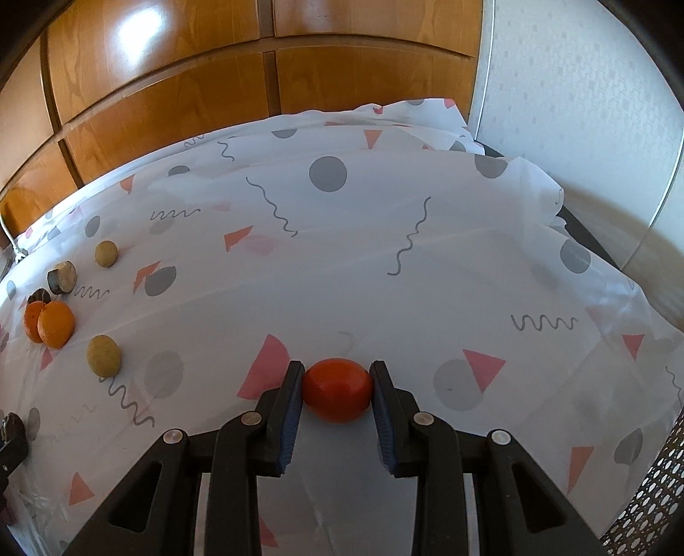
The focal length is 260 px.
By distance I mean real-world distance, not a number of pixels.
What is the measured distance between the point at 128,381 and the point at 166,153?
349mm

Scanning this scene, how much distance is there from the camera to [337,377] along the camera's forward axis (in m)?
0.102

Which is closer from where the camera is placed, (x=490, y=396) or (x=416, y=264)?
(x=490, y=396)

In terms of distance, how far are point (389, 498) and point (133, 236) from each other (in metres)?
0.299

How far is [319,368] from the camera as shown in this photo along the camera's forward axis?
0.106 metres

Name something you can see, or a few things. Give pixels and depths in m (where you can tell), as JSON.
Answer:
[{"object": "red tomato", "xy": [337, 388], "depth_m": 0.100}, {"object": "perforated basket", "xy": [650, 492]}]

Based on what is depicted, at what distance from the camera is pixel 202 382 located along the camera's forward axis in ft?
0.396

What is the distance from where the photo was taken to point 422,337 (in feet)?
0.448

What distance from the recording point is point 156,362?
12.7cm

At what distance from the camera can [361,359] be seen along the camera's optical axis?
130mm

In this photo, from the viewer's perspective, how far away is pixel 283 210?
0.686ft

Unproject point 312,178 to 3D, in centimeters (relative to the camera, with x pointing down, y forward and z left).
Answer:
(-9.6, 19.7, 2.0)

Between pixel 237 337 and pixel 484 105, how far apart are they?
56.9 cm

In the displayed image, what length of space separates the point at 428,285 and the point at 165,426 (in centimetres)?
17.3

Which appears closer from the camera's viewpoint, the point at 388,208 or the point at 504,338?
the point at 504,338

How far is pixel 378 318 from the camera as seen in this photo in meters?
0.144

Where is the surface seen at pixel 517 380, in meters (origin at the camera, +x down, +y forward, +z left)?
(0.046, 0.117, -0.102)

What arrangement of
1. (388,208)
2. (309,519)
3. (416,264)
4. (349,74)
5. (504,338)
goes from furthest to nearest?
(349,74) > (388,208) > (416,264) > (504,338) > (309,519)
